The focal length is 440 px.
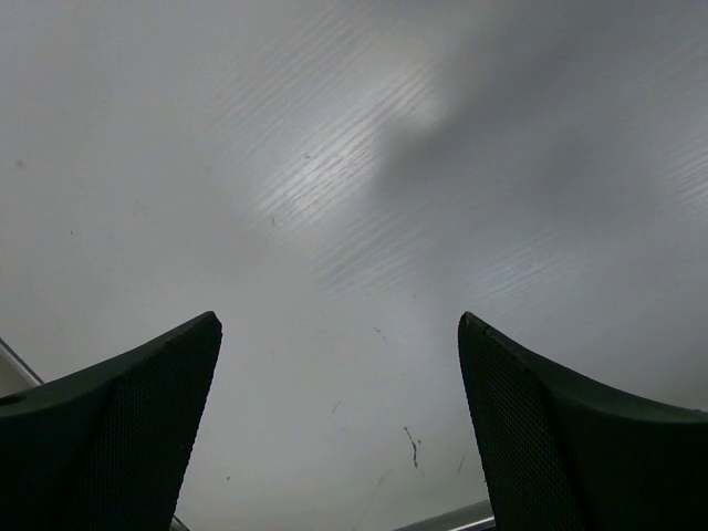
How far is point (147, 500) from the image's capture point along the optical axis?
0.320 ft

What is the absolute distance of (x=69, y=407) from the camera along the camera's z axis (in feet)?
0.234

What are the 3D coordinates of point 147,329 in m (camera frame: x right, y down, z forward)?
(-0.165, 0.047, 0.346)

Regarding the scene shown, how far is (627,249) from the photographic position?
0.820ft

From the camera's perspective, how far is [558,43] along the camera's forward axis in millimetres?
220

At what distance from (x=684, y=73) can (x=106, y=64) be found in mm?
327

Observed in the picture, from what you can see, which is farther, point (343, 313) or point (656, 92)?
point (343, 313)

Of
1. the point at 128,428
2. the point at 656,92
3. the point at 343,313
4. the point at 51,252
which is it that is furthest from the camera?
the point at 51,252

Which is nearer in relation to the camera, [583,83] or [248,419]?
[583,83]

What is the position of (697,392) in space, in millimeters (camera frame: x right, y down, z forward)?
(218, 78, 273)

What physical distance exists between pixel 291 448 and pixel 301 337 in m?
0.110

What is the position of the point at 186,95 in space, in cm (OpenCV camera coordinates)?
(-10.4, -10.8, 26.9)

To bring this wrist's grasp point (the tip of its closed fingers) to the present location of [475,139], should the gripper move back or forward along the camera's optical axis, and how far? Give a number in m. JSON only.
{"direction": "forward", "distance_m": 0.095}

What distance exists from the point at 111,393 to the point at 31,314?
363 mm

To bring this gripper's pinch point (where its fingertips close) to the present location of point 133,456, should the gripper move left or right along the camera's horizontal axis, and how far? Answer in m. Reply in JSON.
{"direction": "left", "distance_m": 0.041}

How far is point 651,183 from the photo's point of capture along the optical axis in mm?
235

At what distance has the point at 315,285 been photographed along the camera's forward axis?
30.0 centimetres

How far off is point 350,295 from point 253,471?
0.660 ft

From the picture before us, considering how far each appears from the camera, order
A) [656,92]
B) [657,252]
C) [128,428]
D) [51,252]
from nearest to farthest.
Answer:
[128,428] → [656,92] → [657,252] → [51,252]

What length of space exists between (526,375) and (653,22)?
215mm

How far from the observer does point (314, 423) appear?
0.347 m

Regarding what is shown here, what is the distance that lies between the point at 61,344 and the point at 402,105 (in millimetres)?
346

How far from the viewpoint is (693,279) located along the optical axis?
0.249 metres

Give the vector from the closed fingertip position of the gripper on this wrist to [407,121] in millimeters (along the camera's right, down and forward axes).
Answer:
(37, -102, 99)

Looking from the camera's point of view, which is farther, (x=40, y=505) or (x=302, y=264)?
(x=302, y=264)

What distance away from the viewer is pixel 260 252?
11.78 inches

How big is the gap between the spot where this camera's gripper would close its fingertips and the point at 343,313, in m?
0.155
